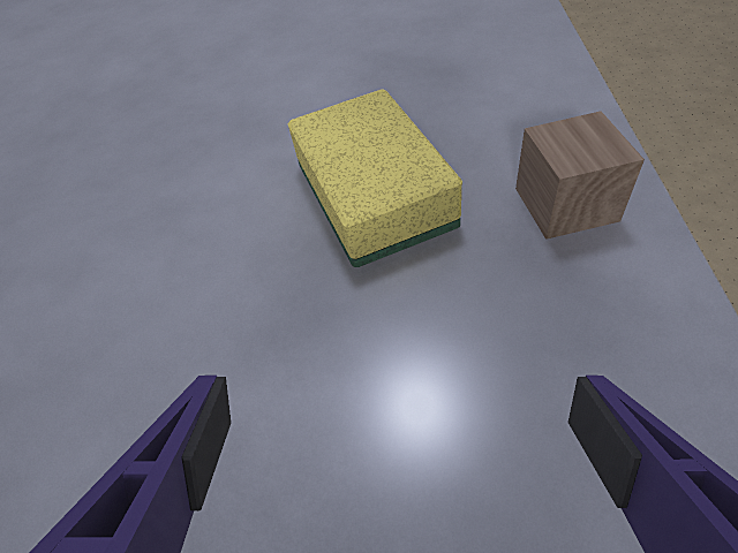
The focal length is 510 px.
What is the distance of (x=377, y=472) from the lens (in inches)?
7.82

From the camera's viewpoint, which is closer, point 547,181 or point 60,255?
point 547,181

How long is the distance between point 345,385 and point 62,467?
0.123 meters

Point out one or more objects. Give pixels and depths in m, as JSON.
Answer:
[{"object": "sponge", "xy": [376, 176], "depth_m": 0.256}, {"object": "cube", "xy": [577, 174], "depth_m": 0.231}]

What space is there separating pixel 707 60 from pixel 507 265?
205.6cm

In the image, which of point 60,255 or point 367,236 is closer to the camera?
point 367,236

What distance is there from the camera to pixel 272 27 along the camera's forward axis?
444mm

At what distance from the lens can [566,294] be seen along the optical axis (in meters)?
0.239

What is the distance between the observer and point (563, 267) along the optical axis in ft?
0.817

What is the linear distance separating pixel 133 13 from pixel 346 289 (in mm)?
419

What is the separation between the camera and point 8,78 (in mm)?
441

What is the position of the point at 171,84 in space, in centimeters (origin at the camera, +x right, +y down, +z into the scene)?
(-15.6, -15.2, 40.3)

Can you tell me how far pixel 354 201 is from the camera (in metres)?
0.247

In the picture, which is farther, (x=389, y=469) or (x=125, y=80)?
(x=125, y=80)

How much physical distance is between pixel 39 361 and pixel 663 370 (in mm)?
287

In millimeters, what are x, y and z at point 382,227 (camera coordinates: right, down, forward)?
(6, -24, 248)

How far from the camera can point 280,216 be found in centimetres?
29.5

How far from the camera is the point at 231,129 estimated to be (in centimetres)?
35.5
